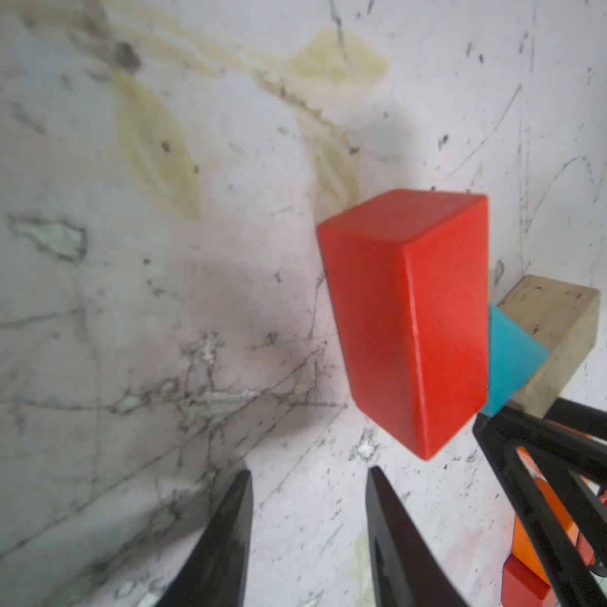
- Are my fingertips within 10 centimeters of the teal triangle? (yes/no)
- Yes
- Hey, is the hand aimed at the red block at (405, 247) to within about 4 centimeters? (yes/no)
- No
